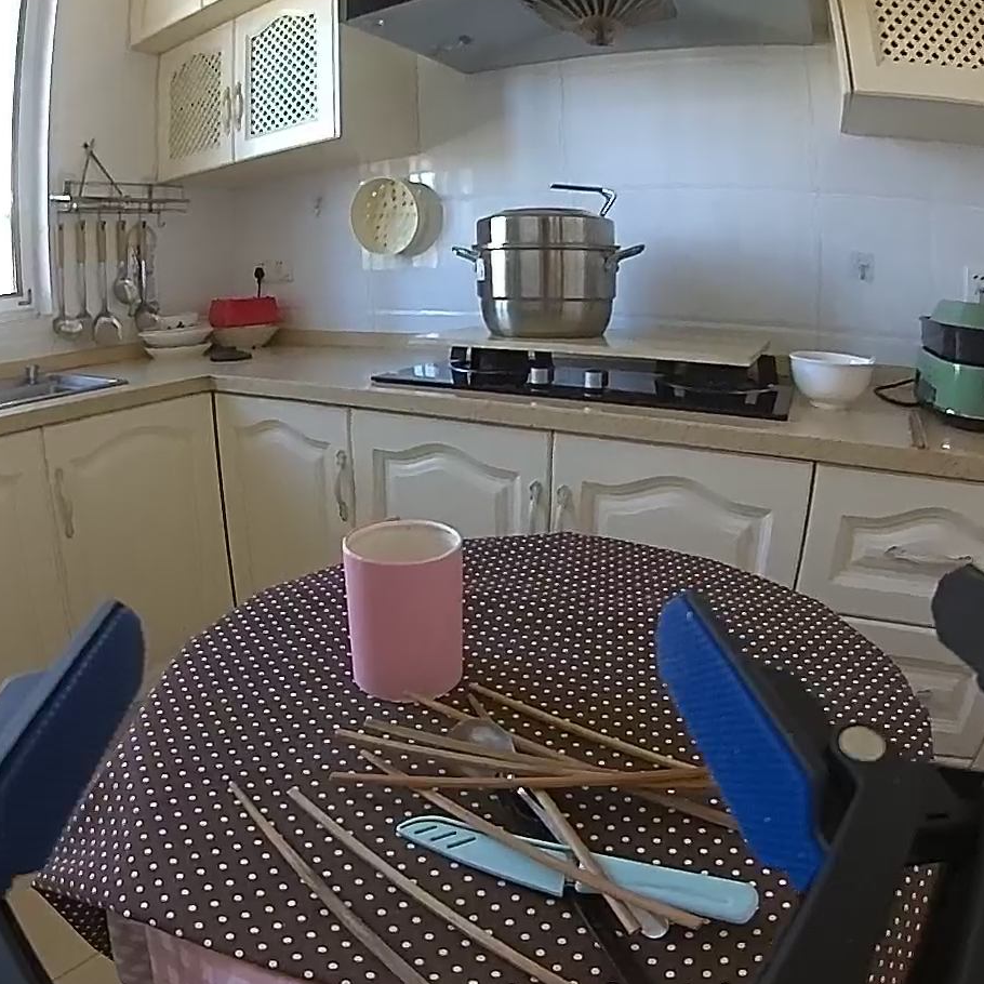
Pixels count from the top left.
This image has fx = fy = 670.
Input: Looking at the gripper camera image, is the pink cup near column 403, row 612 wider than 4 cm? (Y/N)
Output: Y
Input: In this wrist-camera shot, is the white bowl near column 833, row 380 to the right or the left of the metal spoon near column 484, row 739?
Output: right
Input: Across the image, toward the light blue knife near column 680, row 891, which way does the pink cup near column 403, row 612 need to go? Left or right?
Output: right
